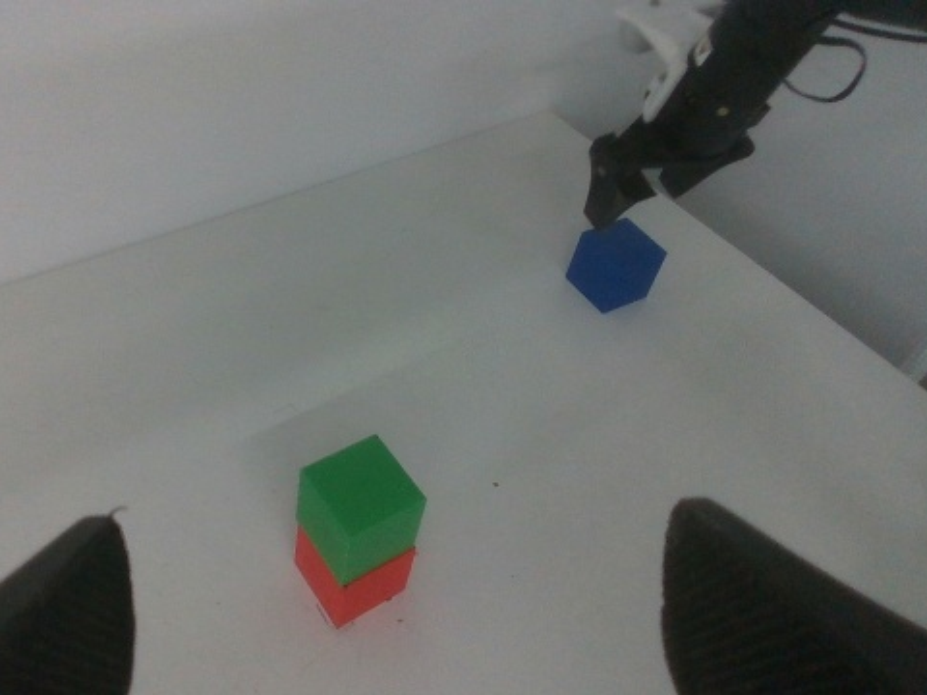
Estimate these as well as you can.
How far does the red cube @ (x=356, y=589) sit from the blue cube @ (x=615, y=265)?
346 mm
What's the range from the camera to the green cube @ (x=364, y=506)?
449 mm
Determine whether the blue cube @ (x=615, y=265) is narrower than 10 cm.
Yes
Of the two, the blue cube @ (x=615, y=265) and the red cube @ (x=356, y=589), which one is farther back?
The blue cube
